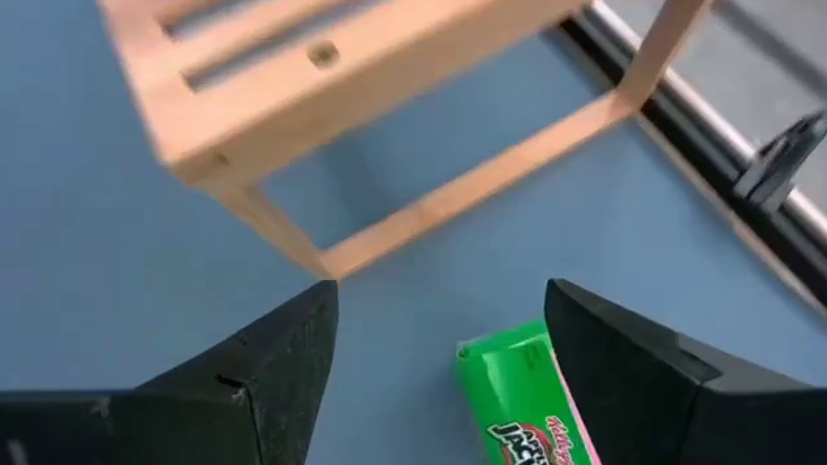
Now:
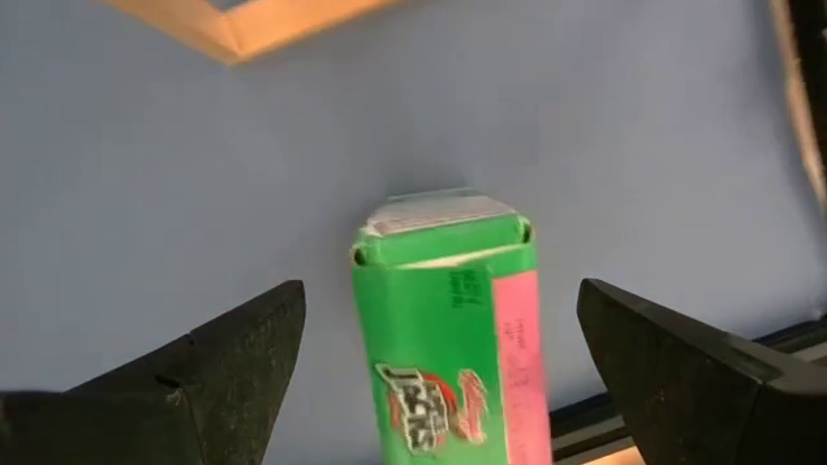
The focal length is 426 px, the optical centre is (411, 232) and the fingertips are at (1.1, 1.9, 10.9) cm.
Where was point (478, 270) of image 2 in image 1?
[537, 343]
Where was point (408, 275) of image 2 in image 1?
[495, 355]
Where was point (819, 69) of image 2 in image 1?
[752, 214]
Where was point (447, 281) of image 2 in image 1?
[521, 353]
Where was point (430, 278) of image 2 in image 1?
[510, 353]
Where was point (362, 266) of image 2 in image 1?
[464, 358]
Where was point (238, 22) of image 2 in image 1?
[333, 257]
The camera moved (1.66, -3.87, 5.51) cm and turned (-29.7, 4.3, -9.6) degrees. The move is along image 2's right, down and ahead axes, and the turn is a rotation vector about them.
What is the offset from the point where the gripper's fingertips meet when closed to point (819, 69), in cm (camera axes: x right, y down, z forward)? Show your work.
In image 1: (752, 214)
Lens distortion: small
With the camera's turn undone = (752, 214) rotated by (29.7, -4.3, 9.6) degrees = (759, 40)
Shift in x = 759 − 819 = -60 px
Pixels from centre = 759 − 411 = 348 px
Depth = (focal length × move right − pixels from centre × move ahead) / shift = (426 × 1.66 − 348 × 5.51) / (-60) = (707.16 − 1917.48) / (-60) = -1210.32 / (-60) = 20.2 cm
Right of the camera ≈ 19.6 cm
Down from the camera ≈ -7.8 cm
From the fingertips = (right, down, depth) − fingertips = (19.6, -7.8, 20.2) − (1.1, 1.9, 10.9) = (18.5, -9.7, 9.3) cm
Between the fingers? no
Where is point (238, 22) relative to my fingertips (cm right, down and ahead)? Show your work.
In image 1: (333, 257)
Lens distortion: small
With the camera's turn undone = (333, 257) rotated by (29.7, -4.3, 9.6) degrees = (304, 1)
Shift in x = 304 − 238 = 66 px
Pixels from centre = 304 − 411 = -107 px
Depth = (focal length × move right − pixels from centre × move ahead) / shift = (426 × 1.66 − (-107) × 5.51) / 66 = (707.16 − (-589.57)) / 66 = 1296.73 / 66 = 19.6 cm
Right of the camera = (x − centre x) × depth / focal length = (238 − 411) × 19.6 / 426 = -8.0 cm
Down from the camera = (y − centre y) × depth / focal length = (22 − 232) × 19.6 / 426 = -9.7 cm
From the fingertips = (right, down, depth) − fingertips = (-8.0, -9.7, 19.6) − (1.1, 1.9, 10.9) = (-9.1, -11.6, 8.7) cm
Between the fingers? no
